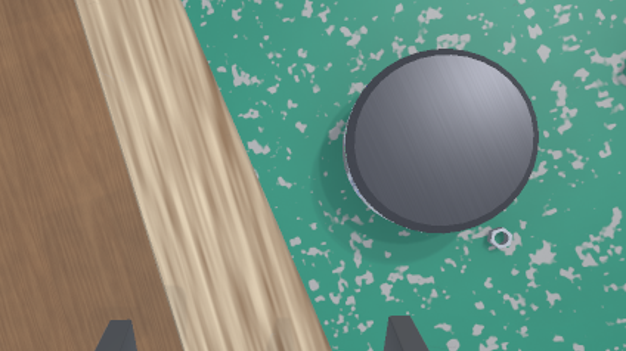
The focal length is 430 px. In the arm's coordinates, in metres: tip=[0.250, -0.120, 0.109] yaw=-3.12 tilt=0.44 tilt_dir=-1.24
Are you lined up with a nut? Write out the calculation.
Nut: at (505, 241)
Going straight down, the gripper lands at: (287, 275)
Gap right in the image ≈ 0.113 m
Gap up in the image ≈ 0.020 m
Image right, in the arm's axes = (cos(yaw), sin(yaw)) = (cos(-3.12), sin(-3.12)) = (-1.000, -0.022)
Image up, in the arm's axes = (-sin(yaw), cos(yaw)) = (0.022, -1.000)
Move = gap right * image right + gap up * image up = 0.113 * (-1.000, -0.022) + 0.020 * (0.022, -1.000) = (-0.113, -0.022) m
Goal = tip + move = (0.250, -0.120) + (-0.113, -0.022) = (0.137, -0.142) m
Distance to move = sqrt((-0.113)^2 + (-0.022)^2) = 0.115 m
Lined up (within 0.02 m)? 0.115 >= 0.02, so no
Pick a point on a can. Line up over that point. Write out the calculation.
Can: at (440, 140)
Going straight down, the gripper lands at: (287, 275)
Gap right in the image ≈ 0.074 m
Gap up in the image ≈ 0.069 m
Image right, in the arm's axes = (cos(yaw), sin(yaw)) = (cos(-3.12), sin(-3.12)) = (-1.000, -0.022)
Image up, in the arm's axes = (-sin(yaw), cos(yaw)) = (0.022, -1.000)
Move = gap right * image right + gap up * image up = 0.074 * (-1.000, -0.022) + 0.069 * (0.022, -1.000) = (-0.072, -0.071) m
Goal = tip + move = (0.250, -0.120) + (-0.072, -0.071) = (0.178, -0.191) m
Distance to move = sqrt((-0.072)^2 + (-0.071)^2) = 0.101 m
Already lined up (within 0.02 m)? 0.101 >= 0.02, so no
